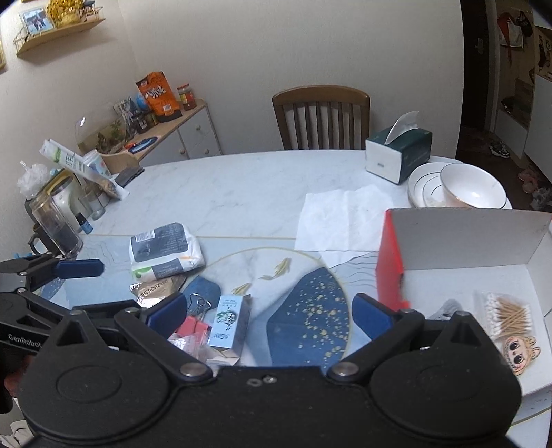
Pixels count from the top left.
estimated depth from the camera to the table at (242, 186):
54.8 cm.
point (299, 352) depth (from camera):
27.5 cm.
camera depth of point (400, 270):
20.2 cm.
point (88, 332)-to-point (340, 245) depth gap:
31.0 cm.
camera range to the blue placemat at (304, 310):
31.3 cm.
